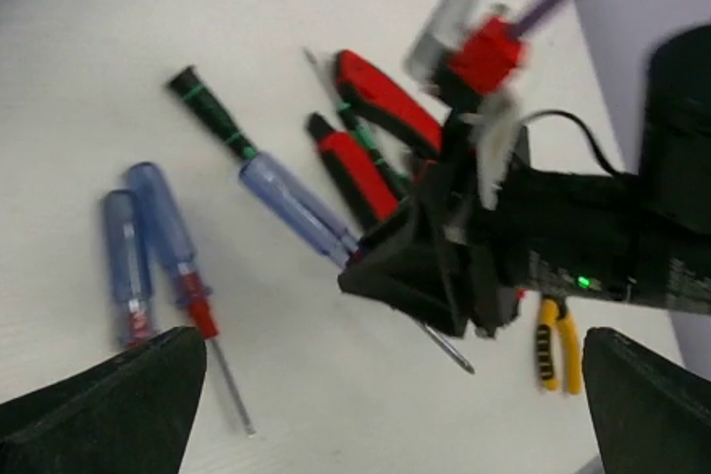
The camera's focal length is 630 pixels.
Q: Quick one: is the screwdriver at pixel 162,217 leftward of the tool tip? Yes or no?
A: Yes
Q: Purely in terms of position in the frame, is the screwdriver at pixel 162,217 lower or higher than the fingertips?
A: Higher
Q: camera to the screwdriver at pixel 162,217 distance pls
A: Approx. 34.5 cm
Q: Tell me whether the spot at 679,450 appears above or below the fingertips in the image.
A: Below
